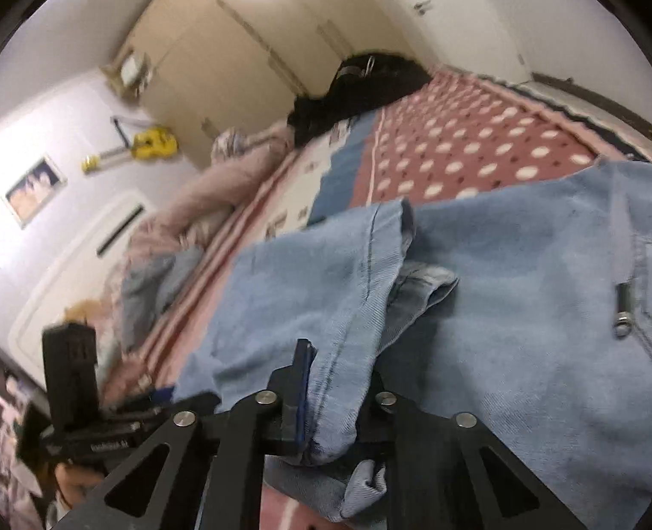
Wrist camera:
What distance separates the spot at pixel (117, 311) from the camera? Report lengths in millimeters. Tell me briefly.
686 millimeters, roughly.
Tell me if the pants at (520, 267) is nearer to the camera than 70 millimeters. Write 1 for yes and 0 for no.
0
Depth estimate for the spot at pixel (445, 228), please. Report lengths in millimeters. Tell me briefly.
It's about 146 millimeters away.
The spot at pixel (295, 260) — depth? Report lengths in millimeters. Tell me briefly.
Its depth is about 174 millimeters.
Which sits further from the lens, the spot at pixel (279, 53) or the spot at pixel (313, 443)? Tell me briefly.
It's the spot at pixel (279, 53).
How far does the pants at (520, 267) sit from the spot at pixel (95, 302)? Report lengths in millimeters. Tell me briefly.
That's roughly 1637 millimeters.
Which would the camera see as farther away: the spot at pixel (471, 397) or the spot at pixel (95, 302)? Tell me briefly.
The spot at pixel (95, 302).
